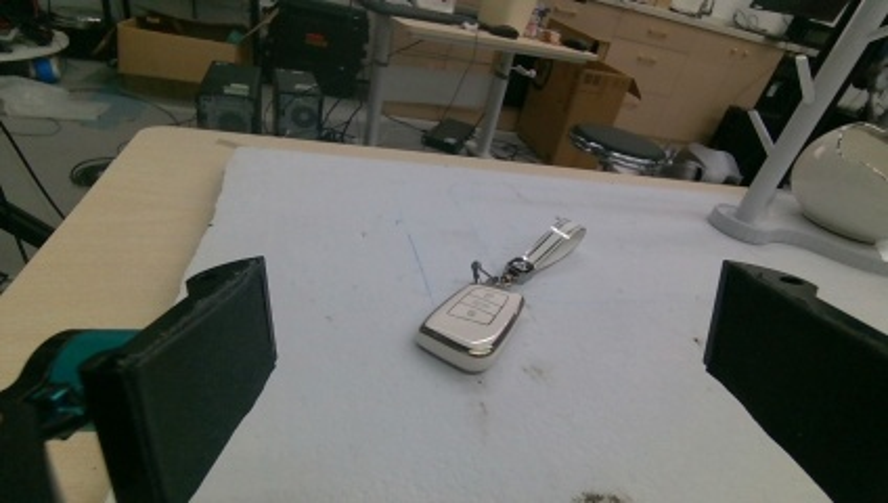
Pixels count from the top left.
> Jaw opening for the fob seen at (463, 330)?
A grasp on the fob seen at (463, 330) requires a jaw opening of about 3.8 cm.
